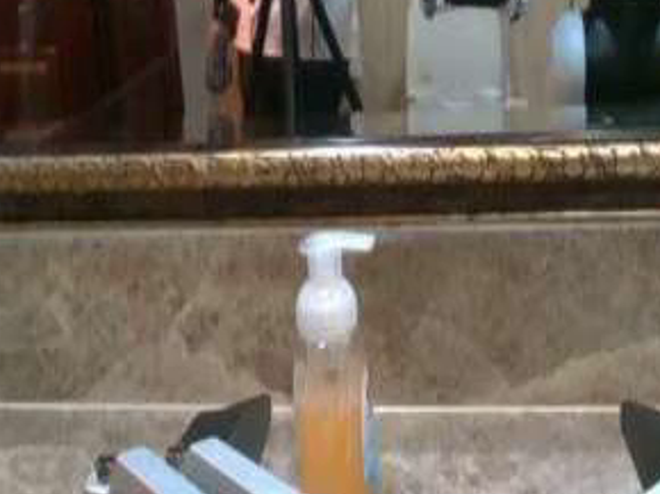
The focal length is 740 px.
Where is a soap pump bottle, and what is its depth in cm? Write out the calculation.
Pixel: (337, 460)
Opposite edges: (293, 367), (364, 366)
Apparent size = sqrt((364 - 293)^2 + (367 - 366)^2) = 71 px
Physical size ≈ 4.6 cm
Depth = focal length * physical size / apparent size = 740 * 4.6 / 71 = 47.9 cm
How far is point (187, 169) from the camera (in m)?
0.56
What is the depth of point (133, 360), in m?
0.60
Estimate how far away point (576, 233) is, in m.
0.55
